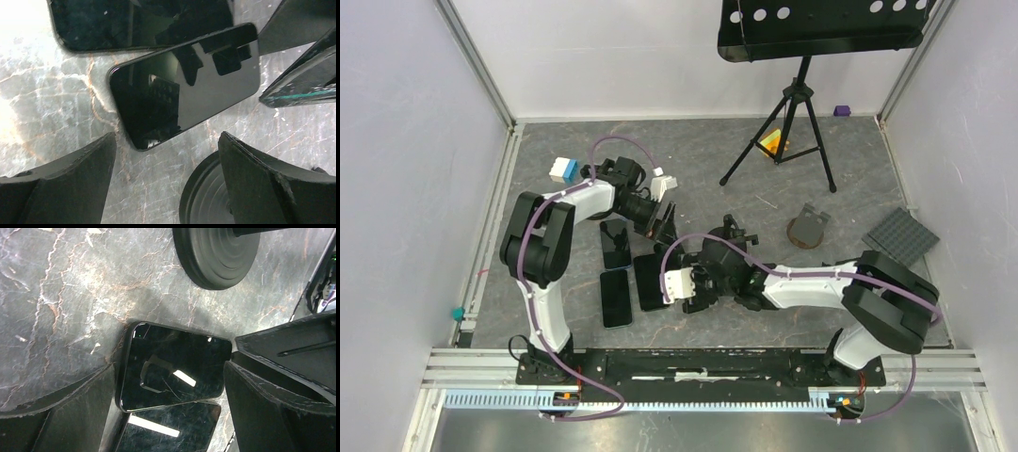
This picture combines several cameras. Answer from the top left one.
In which lateral direction, left or right, does the tilted phone at (184, 86) sit relative to the gripper? Right for the tilted phone at (184, 86).
Looking at this photo, what's the depth of the tilted phone at (184, 86)? Round it. That's 16cm.
